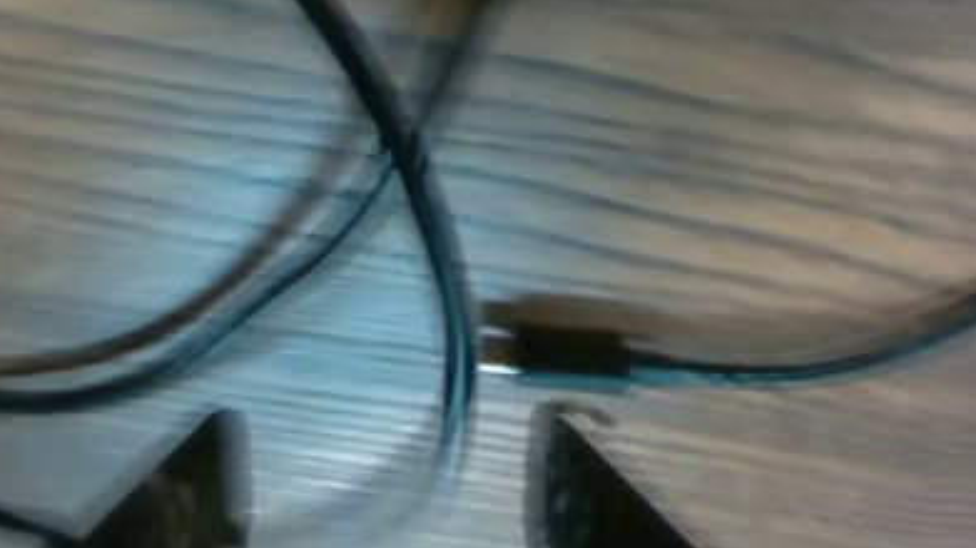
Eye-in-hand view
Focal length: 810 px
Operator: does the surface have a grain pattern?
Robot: Yes, it has wood-like grain lines running across it.
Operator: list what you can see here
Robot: dark cables, a cable connector, gripper fingers, wood-grain surface
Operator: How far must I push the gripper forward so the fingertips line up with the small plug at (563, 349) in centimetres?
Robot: approx. 5.6 cm
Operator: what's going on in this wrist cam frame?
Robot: A blurry close-up of dark cables, one ending in a small connector with a metal tip, lying on a wood-grain surface with two dark gripper fingers at the bottom edge.
